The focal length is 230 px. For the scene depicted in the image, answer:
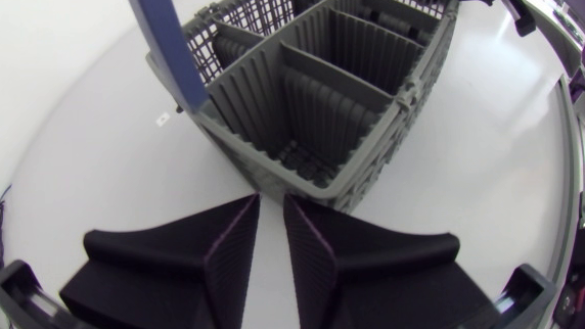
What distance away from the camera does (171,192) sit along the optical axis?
0.208 metres

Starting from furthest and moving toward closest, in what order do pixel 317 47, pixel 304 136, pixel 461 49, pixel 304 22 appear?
pixel 461 49 > pixel 304 136 > pixel 317 47 > pixel 304 22

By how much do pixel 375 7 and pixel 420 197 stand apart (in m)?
0.167

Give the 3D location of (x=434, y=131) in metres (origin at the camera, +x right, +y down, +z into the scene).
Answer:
(0.146, -0.031, 0.205)

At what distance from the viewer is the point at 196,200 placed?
203 mm

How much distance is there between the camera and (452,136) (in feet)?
0.655

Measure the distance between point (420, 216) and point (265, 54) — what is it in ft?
0.574

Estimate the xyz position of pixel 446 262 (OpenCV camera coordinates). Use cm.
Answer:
(3.6, 2.4, 4.2)

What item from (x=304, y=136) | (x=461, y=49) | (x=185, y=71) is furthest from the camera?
(x=461, y=49)

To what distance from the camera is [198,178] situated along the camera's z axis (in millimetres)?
212

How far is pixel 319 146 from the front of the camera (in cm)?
18.2

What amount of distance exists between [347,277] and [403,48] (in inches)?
5.78

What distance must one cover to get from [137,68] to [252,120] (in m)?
0.319

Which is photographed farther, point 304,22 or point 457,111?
point 457,111

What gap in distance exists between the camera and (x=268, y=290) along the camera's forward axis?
165 millimetres

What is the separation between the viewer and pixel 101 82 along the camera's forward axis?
32.1cm

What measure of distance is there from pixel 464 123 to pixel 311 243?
243mm

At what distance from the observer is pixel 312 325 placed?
5.9cm

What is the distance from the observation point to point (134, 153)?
23.5cm

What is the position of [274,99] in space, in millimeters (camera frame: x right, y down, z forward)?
(-12, -45, 158)

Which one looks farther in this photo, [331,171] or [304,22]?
[331,171]

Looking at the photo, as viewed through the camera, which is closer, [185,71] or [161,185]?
[185,71]

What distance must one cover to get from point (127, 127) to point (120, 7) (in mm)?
381
